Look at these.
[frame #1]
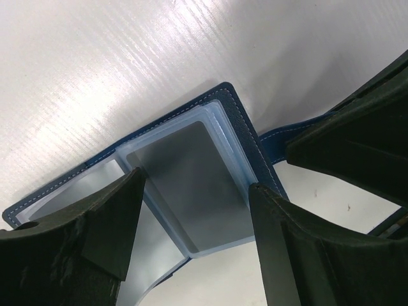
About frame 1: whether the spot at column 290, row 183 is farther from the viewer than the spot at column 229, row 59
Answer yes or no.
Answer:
Yes
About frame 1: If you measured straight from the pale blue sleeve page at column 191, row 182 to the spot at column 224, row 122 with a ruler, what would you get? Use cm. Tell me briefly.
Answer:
About 4.2 centimetres apart.
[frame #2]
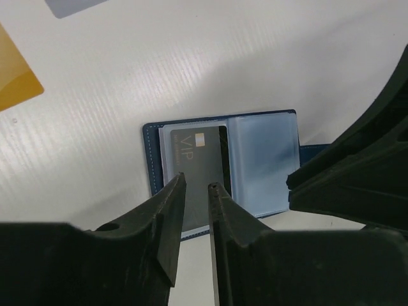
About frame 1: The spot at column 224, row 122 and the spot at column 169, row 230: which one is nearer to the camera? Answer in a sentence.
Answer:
The spot at column 224, row 122 is the nearer one.
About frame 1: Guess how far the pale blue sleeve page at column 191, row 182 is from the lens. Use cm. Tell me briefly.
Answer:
Depth: 15.4 centimetres.
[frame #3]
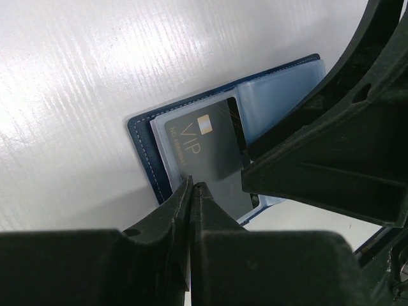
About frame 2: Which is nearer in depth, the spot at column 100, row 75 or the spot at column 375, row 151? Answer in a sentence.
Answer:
The spot at column 375, row 151 is closer.
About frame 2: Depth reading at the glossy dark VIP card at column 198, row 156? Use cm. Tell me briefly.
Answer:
21.3 centimetres, roughly.
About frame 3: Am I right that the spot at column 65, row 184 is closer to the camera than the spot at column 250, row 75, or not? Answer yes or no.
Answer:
Yes
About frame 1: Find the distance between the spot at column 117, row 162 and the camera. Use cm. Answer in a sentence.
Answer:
The spot at column 117, row 162 sits about 15.3 centimetres away.
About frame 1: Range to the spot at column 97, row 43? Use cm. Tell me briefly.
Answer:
Around 14.1 centimetres.
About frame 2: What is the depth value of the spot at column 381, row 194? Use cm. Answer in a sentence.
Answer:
It's about 14.9 centimetres away.
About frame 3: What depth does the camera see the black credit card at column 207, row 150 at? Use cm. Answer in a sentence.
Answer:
It's 16.1 centimetres away.
